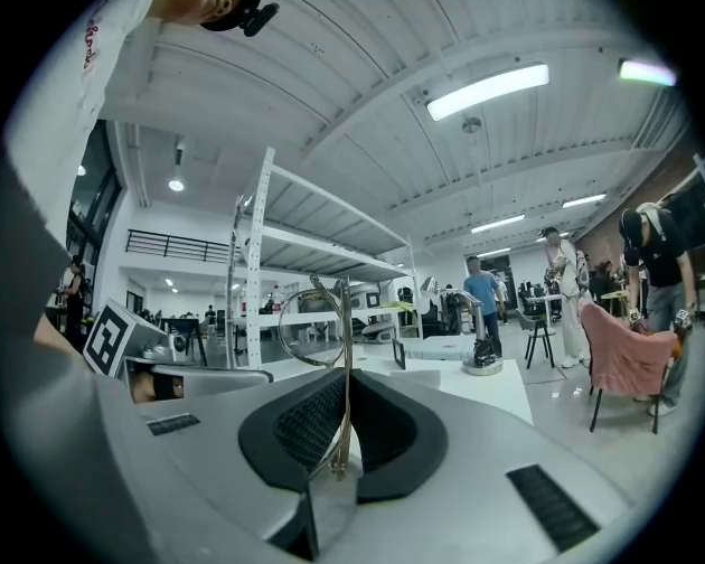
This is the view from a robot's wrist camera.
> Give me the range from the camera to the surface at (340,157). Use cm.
183
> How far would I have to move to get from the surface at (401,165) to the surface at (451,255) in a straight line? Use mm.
3407
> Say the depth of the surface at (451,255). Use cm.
446
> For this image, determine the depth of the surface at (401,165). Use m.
2.00
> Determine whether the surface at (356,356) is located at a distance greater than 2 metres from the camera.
no
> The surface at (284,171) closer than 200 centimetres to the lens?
yes
